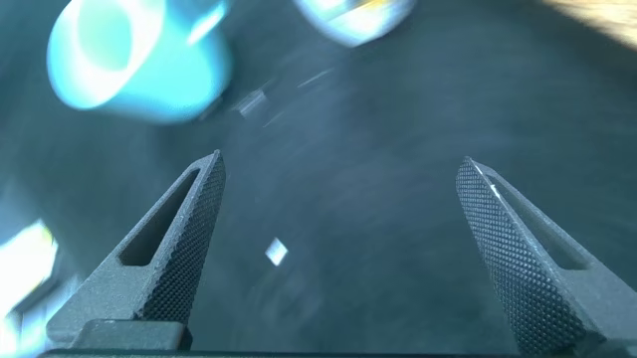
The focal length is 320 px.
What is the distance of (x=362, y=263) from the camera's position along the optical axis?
0.812 ft

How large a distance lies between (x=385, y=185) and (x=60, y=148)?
0.346 metres

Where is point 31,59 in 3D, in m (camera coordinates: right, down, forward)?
(-0.321, -0.139, 0.361)

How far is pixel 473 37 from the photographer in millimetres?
229

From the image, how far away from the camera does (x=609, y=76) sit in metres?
0.204

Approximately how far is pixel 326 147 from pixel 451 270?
13.0 cm

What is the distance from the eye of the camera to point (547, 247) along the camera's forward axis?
0.298 ft

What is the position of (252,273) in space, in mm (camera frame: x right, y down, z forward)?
(-54, 78, 275)

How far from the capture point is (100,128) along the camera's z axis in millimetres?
330

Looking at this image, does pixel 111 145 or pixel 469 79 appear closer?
pixel 469 79

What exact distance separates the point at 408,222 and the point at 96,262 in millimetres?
313

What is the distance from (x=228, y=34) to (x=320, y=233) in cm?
19.6

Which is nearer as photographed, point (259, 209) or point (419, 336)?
point (419, 336)

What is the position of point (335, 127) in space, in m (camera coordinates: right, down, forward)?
(0.016, -0.044, 0.258)

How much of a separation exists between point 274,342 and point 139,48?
0.785ft

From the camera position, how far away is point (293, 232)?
0.871 ft

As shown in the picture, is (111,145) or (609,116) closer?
(609,116)

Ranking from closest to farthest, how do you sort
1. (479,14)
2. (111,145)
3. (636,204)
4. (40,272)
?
(636,204) < (479,14) < (111,145) < (40,272)

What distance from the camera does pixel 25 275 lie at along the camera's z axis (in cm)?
36.3

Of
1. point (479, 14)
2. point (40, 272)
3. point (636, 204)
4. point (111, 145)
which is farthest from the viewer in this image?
point (40, 272)

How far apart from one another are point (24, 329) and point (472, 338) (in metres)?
0.464

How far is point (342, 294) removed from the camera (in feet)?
0.824

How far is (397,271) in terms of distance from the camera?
0.240 metres
